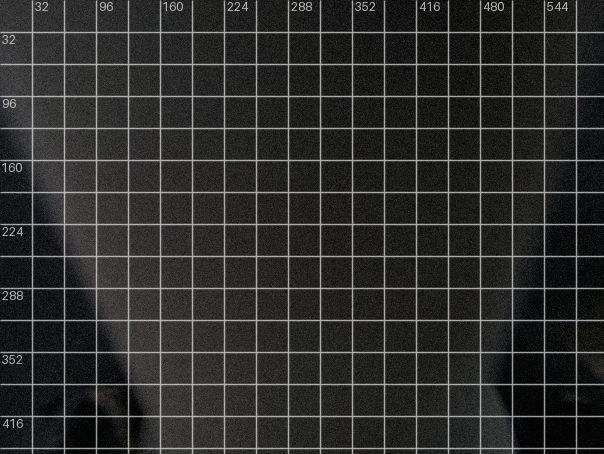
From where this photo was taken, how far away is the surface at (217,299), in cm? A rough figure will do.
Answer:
6
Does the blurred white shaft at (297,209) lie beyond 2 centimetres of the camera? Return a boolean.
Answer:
true
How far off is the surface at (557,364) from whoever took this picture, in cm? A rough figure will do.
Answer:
7
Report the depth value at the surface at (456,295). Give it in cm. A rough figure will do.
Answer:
6
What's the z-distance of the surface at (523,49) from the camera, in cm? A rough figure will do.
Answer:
5
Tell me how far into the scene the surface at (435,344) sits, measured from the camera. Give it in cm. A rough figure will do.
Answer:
6
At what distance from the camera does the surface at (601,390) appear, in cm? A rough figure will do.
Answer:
6
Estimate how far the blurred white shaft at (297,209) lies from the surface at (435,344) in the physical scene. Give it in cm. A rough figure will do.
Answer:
3
